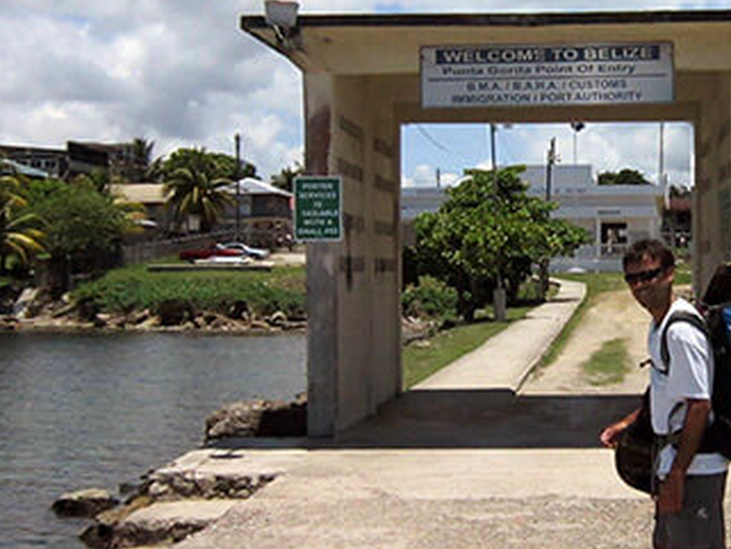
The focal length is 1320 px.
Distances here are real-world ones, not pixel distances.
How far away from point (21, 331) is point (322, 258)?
1804 inches

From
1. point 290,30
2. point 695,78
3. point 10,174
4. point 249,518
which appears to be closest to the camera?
point 249,518

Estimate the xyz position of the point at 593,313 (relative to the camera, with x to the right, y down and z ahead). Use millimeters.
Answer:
(6410, 1089, 37014)

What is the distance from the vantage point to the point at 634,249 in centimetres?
507

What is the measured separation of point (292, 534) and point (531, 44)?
5.55m

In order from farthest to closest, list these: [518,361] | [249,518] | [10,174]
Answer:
[10,174] > [518,361] > [249,518]

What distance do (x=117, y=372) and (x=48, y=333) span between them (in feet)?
69.0

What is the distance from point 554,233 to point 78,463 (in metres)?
25.2

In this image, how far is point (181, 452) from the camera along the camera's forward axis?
19211 mm

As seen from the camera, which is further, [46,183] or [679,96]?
[46,183]

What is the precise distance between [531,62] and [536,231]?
26807mm

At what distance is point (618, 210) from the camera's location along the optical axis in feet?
208

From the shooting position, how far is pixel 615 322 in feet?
109

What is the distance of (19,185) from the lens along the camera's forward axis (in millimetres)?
66818

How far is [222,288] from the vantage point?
5581 cm

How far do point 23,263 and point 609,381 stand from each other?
156 ft

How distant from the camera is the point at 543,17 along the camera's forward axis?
36.4 ft

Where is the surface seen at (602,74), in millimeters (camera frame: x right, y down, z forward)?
(2096, -1774, 11579)

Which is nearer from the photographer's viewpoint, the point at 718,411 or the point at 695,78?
the point at 718,411

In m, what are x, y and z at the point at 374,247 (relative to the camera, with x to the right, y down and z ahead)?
(0.10, -0.29, 14.05)

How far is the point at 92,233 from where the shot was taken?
6221 centimetres

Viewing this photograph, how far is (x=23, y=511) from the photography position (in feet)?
48.7
